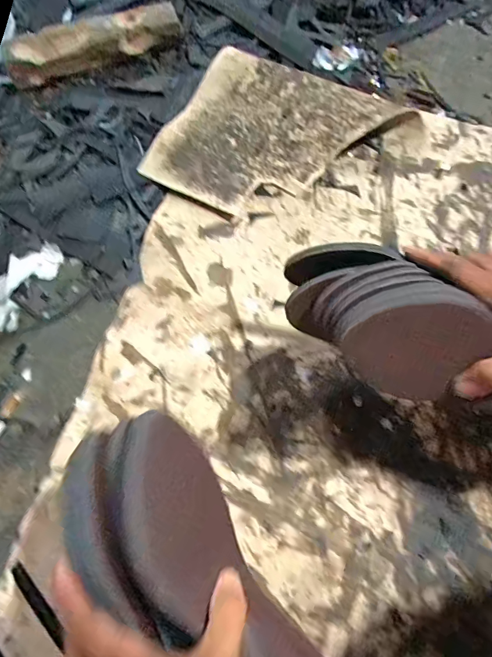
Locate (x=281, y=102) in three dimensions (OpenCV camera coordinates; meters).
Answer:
(0.052, -0.332, 0.631)

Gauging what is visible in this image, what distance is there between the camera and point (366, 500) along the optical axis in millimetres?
488

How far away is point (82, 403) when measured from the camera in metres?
0.535

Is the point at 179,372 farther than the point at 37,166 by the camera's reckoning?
No

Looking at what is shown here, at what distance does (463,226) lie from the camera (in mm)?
586

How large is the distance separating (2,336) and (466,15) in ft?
2.885

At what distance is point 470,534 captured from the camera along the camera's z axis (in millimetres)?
468

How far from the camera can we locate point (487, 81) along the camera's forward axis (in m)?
0.674

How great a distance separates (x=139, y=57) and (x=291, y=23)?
25.7cm

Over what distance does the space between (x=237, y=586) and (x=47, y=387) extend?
0.356 metres

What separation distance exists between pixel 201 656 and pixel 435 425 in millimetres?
351

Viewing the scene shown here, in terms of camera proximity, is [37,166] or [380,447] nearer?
[380,447]

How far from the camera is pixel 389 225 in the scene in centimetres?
59.0

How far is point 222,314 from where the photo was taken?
1.831ft

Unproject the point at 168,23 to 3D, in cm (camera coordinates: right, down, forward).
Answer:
(-11.7, -46.1, 65.0)

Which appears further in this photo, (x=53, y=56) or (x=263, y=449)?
(x=53, y=56)

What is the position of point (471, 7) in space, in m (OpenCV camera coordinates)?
(0.378, -0.537, 0.715)

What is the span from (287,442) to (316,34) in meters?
0.653

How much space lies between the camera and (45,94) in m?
0.663

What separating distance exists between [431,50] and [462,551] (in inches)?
28.45

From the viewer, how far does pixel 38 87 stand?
662 mm
